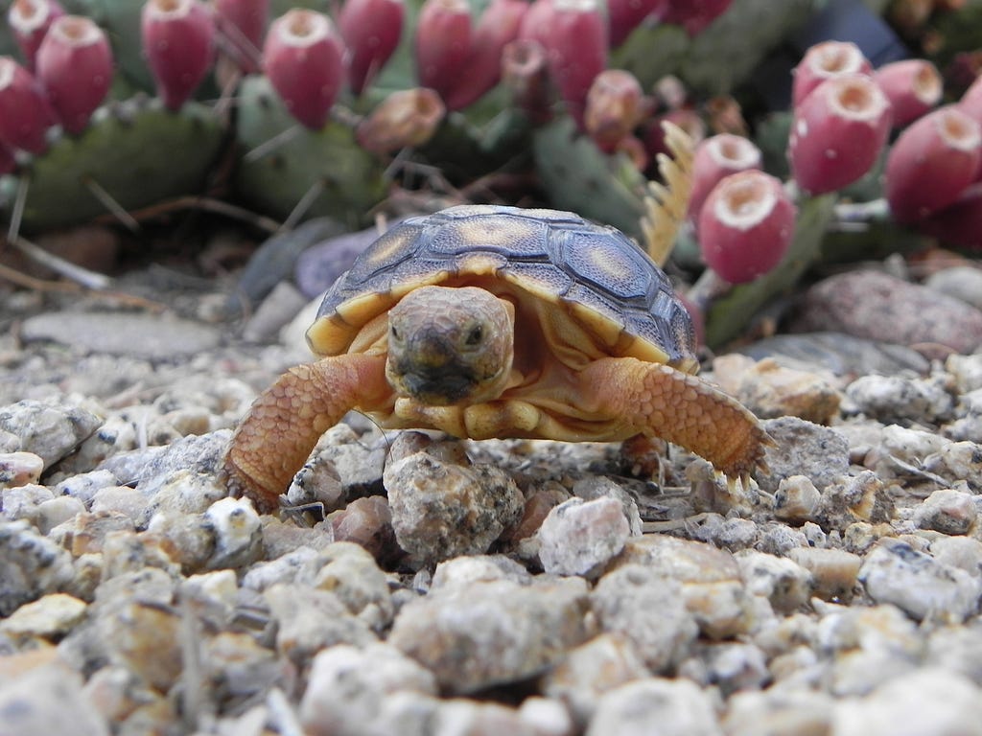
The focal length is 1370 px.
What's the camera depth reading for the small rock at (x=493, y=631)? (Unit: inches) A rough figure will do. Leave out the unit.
6
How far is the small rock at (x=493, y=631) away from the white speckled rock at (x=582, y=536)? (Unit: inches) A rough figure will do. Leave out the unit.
1
